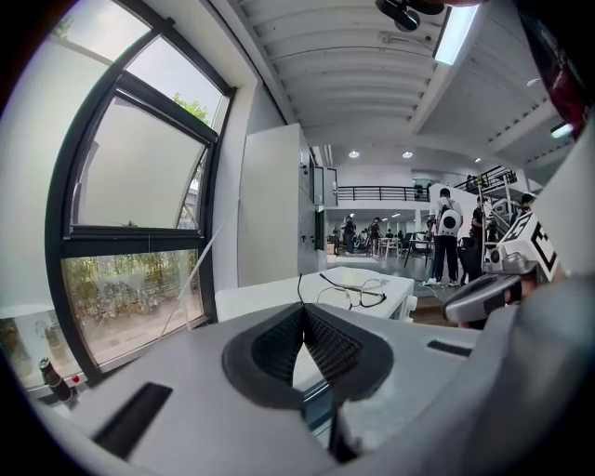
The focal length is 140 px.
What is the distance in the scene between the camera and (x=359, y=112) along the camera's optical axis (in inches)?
61.44

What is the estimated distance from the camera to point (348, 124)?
180.6 centimetres

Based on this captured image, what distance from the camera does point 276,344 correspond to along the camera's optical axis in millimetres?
65

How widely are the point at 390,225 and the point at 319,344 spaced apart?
6261mm

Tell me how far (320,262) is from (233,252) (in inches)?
40.49

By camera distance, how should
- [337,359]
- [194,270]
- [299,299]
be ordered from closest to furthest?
[337,359] < [299,299] < [194,270]

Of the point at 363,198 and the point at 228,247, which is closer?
the point at 228,247

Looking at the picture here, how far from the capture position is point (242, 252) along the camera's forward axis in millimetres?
867

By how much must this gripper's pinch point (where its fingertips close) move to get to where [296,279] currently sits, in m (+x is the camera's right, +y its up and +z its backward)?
(-0.018, -0.063, -0.238)

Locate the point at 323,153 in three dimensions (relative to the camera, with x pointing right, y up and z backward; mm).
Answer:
(1039, 3468, -5544)

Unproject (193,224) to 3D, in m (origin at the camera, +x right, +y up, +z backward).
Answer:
(-0.799, 0.070, -0.908)

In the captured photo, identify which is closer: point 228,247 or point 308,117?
point 228,247

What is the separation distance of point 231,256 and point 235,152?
2.494 feet

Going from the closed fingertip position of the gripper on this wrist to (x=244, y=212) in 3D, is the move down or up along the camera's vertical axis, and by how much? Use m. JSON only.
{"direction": "up", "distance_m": 0.192}

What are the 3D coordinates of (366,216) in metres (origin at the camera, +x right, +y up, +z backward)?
(2.777, 0.738, -5.485)

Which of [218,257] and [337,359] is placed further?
[218,257]

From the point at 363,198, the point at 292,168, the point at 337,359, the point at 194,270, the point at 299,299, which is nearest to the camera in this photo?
the point at 337,359

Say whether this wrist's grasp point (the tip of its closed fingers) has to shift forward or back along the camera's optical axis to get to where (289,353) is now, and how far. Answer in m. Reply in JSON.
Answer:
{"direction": "back", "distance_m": 0.035}

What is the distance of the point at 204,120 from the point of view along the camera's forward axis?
0.84 meters

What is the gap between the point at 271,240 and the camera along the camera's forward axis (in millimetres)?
813

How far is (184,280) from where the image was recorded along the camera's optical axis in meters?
0.89

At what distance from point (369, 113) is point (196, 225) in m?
2.56

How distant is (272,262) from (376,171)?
624.5 centimetres

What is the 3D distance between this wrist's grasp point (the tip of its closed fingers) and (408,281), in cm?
33.4

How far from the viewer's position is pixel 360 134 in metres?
1.78

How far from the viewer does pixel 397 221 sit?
5072 millimetres

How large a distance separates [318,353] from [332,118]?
2.55 meters
